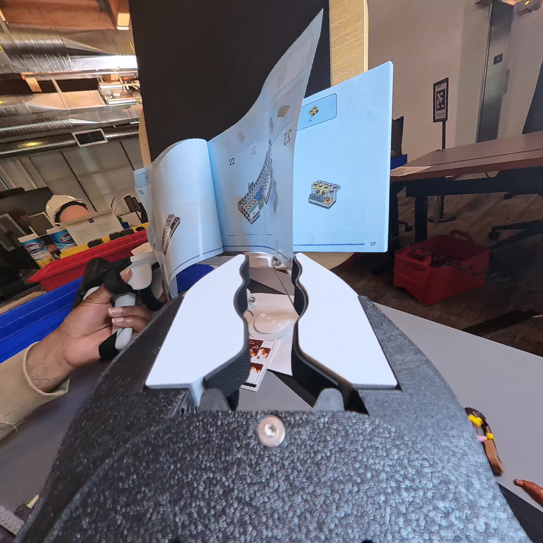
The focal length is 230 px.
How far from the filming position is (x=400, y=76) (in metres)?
3.419

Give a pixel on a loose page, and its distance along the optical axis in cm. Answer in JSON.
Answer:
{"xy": [282, 117], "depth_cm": 14.7}

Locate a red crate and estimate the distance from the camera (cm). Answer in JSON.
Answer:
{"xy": [440, 270], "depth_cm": 122.4}

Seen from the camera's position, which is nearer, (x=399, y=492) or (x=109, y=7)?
(x=399, y=492)

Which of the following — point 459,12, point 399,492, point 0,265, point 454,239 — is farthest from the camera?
point 459,12

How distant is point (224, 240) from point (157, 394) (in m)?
0.214

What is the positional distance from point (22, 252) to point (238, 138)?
3221mm

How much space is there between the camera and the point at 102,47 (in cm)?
267.4

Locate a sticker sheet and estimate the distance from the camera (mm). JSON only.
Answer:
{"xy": [258, 361], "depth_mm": 320}

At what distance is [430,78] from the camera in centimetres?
320.2

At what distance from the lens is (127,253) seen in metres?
0.791

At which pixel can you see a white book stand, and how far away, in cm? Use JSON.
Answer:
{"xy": [270, 323], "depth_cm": 38.0}

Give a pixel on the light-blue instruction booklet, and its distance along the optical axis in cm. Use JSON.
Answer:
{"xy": [338, 164], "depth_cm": 18.1}

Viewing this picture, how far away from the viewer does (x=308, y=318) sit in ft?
0.275

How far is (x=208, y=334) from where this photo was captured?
0.253 ft

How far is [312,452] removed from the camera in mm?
46

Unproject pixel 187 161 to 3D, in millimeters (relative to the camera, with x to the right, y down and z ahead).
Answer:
(-91, -120, 247)

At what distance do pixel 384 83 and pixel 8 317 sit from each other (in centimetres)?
80.9

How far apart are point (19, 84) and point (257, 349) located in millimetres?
6148

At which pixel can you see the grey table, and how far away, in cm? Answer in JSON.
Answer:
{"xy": [440, 346], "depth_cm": 27.2}

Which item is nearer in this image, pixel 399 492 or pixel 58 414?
pixel 399 492

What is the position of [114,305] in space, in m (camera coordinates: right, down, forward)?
(-0.231, 0.049, 0.335)

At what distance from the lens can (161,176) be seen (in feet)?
0.831
